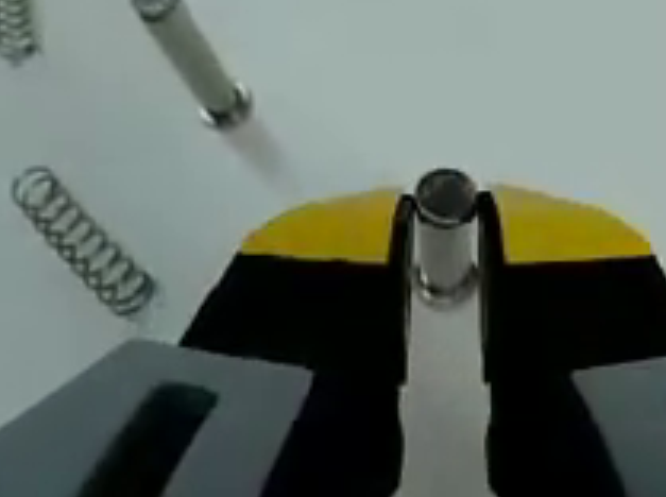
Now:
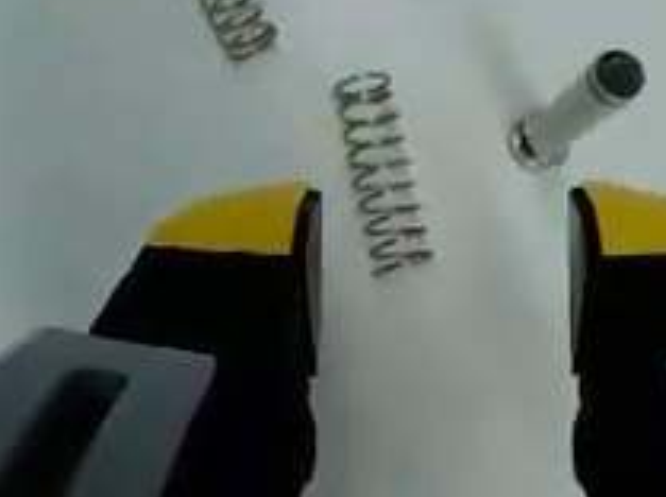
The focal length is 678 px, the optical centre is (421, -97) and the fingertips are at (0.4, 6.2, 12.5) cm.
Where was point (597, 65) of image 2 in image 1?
[420, 192]
